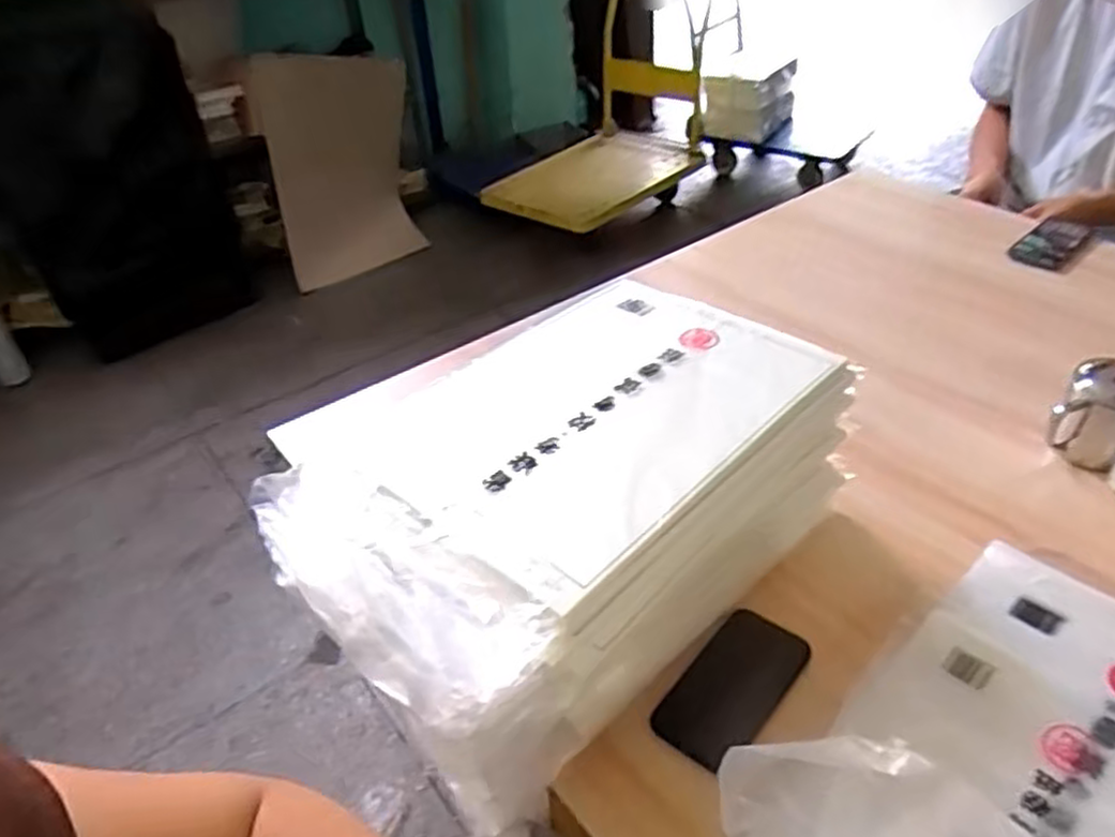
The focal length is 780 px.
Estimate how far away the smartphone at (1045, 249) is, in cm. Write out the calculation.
Edges: (1006, 255), (1094, 233)
Real span across the view ≈ 14.1 cm
Apparent span = √((1094 − 1006)² + (255 − 233)²) = 91 px
Distance = focal length × real span ÷ apparent span = 780 × 14.1 ÷ 91 = 120.9 cm
